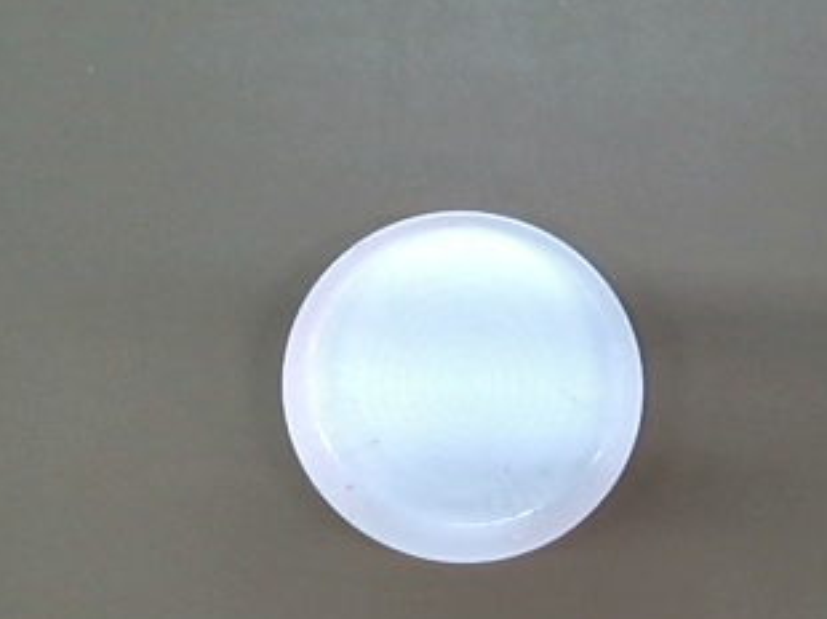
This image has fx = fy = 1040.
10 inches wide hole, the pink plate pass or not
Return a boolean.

true

